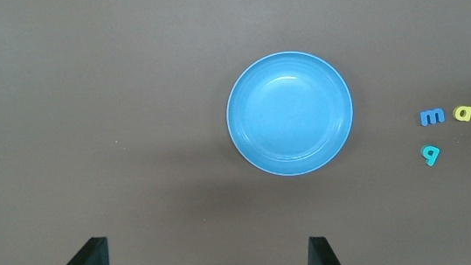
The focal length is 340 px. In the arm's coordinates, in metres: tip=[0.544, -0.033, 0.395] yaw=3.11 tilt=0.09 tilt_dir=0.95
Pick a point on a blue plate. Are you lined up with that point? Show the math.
Blue plate: at (289, 112)
Going straight down, the gripper lands at: (236, 115)
Error right in the picture ≈ 0.086 m
Error up in the picture ≈ 0.003 m
Picture right, in the arm's axes = (cos(yaw), sin(yaw)) = (cos(3.11), sin(3.11)) = (-1.000, 0.032)
Picture up, in the arm's axes = (-sin(yaw), cos(yaw)) = (-0.032, -1.000)
Move = error right * picture right + error up * picture up = 0.086 * (-1.000, 0.032) + 0.003 * (-0.032, -1.000) = (-0.086, 0.000) m
Target = tip + move = (0.544, -0.033) + (-0.086, 0.000) = (0.458, -0.033) m
Length of the move = sqrt((-0.086)^2 + 0.000^2) = 0.086 m
Lined up (within 0.02 m)? 0.086 >= 0.02, so no
